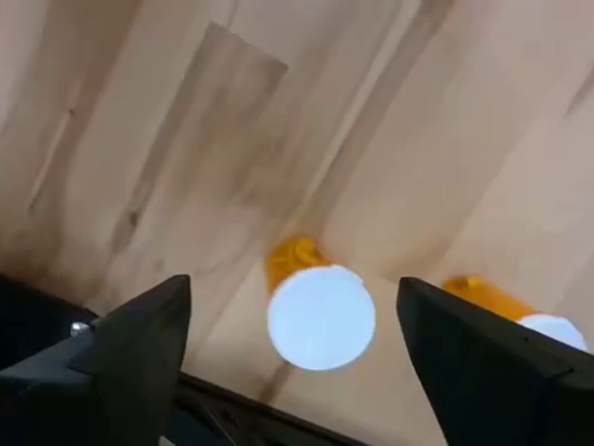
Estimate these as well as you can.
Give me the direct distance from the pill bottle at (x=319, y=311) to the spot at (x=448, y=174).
4.8 inches
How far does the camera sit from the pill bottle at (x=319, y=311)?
7.2 inches
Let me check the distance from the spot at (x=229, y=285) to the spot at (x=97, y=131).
4.5 inches
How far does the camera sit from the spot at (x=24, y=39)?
7.3 inches
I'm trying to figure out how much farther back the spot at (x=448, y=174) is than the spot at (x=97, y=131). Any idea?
1.6 inches
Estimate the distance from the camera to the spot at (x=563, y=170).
10.1 inches
